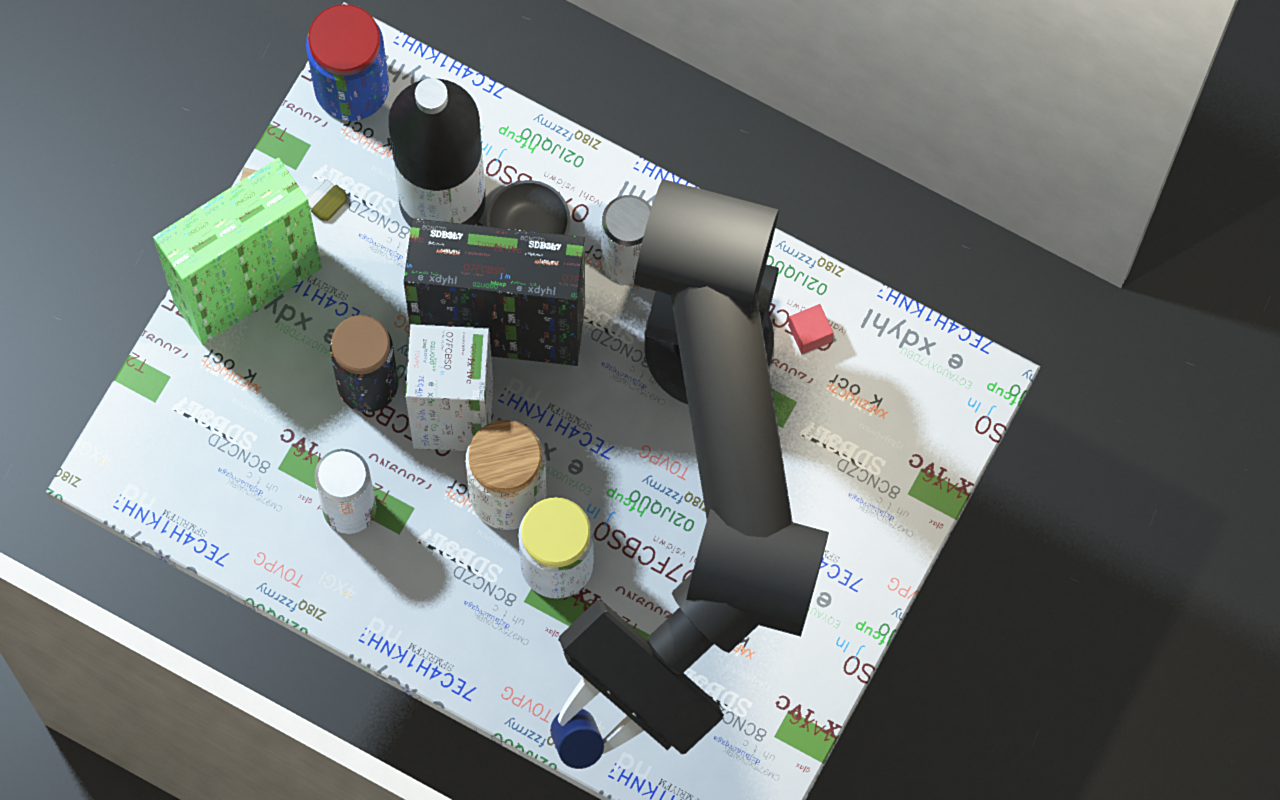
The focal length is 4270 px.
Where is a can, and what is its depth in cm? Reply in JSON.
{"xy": [345, 491], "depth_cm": 408.9}
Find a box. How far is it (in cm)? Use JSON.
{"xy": [499, 287], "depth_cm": 405.6}
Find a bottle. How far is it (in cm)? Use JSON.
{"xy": [437, 153], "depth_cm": 406.6}
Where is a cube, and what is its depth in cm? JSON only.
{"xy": [810, 329], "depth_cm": 424.4}
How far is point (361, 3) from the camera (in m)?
5.02
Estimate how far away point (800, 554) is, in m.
3.76
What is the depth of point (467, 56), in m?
5.00
